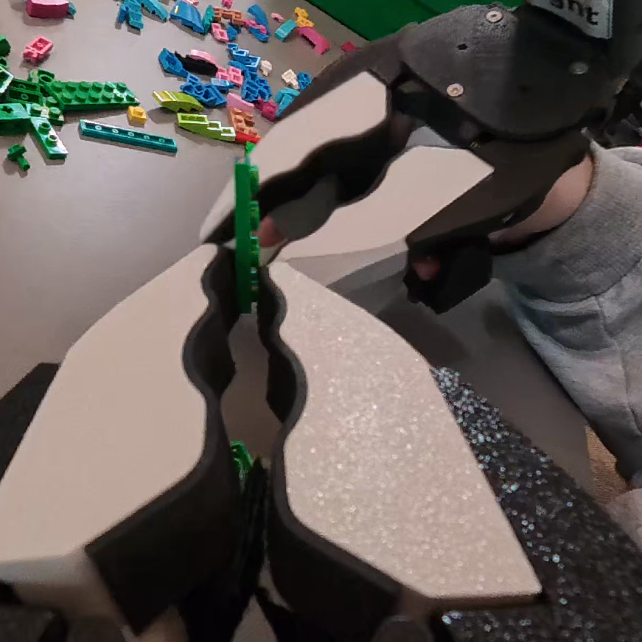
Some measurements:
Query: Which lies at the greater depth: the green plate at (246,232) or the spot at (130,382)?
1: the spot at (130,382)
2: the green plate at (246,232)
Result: 2
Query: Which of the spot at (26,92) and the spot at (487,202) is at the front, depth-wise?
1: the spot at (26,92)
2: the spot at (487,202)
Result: 2
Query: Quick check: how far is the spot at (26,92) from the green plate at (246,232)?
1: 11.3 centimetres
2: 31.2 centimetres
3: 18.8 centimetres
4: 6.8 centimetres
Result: 3
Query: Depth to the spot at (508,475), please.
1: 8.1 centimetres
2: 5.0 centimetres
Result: 1
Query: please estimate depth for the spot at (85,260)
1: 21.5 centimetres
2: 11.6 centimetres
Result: 1
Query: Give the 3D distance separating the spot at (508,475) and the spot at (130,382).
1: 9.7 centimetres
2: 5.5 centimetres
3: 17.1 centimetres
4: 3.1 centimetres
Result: 2
